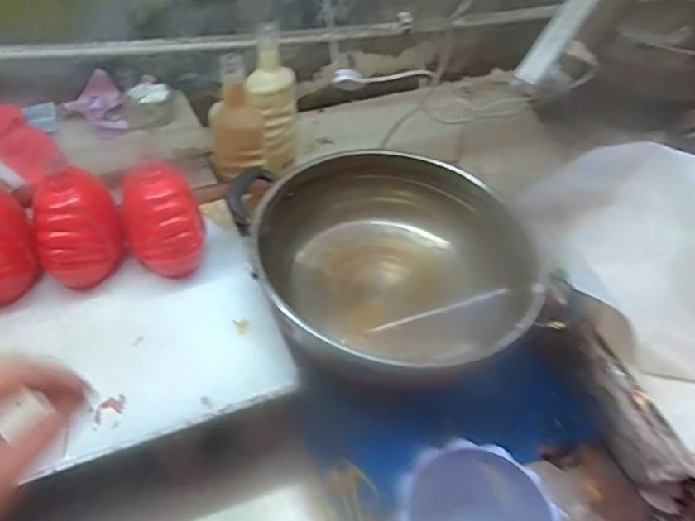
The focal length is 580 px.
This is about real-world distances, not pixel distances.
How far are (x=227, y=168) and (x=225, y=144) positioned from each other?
0.037 meters

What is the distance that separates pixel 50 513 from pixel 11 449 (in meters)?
0.367

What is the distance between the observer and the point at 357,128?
1173 mm

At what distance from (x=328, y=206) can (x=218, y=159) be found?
0.180 m

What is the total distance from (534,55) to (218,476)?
681mm

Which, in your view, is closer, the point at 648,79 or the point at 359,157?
the point at 359,157

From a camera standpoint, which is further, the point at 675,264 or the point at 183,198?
the point at 675,264

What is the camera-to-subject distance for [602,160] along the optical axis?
92.0 centimetres

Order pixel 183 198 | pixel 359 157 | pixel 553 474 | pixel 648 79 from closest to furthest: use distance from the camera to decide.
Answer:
pixel 183 198 < pixel 553 474 < pixel 359 157 < pixel 648 79

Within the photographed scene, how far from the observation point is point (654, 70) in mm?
1074

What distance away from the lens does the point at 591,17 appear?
102.6 cm

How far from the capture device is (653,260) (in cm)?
84.6

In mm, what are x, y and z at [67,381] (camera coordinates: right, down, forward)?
(-169, 73, 341)

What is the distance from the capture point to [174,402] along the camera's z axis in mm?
602

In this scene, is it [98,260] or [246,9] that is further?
[246,9]

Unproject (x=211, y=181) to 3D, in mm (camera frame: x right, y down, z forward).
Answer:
(-198, -115, 838)

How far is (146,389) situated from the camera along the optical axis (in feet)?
2.000

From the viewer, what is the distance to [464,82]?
1310mm

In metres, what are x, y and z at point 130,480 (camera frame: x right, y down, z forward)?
(-0.244, 0.248, 0.641)

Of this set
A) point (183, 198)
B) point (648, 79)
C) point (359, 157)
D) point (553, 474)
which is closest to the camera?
point (183, 198)

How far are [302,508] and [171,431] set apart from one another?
175 mm

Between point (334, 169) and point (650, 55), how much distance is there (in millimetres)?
657

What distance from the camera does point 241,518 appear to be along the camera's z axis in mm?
647
